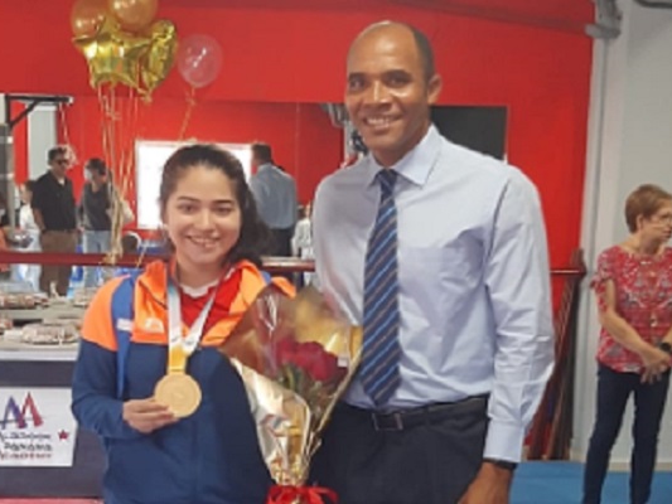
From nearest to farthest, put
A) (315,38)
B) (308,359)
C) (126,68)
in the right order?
(308,359), (126,68), (315,38)

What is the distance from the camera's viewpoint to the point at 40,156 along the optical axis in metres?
5.74

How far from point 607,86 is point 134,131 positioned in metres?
2.70

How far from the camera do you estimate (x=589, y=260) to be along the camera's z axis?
467cm

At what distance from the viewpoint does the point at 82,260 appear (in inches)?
152

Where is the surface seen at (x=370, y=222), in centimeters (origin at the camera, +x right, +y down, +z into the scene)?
(7, -6, 171)

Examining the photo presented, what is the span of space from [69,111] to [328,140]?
5.01 ft

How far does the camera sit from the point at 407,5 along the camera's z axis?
4849 millimetres

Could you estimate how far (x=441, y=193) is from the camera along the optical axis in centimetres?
165

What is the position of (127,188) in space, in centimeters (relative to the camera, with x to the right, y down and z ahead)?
(-121, -37, 509)

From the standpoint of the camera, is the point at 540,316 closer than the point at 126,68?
Yes

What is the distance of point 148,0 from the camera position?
404 cm

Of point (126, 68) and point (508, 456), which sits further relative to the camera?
point (126, 68)

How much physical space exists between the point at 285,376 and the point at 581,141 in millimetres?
3674

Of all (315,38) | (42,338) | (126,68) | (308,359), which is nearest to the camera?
(308,359)

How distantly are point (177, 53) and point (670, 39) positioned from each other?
250 cm

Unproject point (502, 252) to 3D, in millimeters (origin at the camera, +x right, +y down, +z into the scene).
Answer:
(305, 1, 1594)

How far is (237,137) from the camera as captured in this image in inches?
201

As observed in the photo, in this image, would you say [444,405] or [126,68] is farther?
[126,68]

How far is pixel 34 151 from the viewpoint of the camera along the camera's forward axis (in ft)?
19.0

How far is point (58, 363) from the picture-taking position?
11.2 feet

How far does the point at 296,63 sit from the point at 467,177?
3499mm

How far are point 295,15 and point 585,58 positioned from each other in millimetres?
1638
